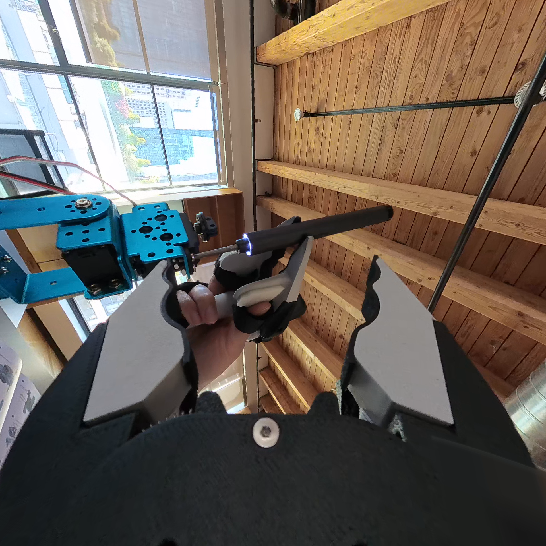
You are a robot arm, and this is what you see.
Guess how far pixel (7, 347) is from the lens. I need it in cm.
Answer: 48.4cm
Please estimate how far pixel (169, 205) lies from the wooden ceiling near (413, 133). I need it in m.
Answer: 2.631m
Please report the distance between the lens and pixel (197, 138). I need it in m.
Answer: 3.165m
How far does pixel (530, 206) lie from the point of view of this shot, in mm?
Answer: 1357mm
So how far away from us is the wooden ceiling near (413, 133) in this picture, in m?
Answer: 1.829m
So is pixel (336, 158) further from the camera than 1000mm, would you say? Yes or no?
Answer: yes
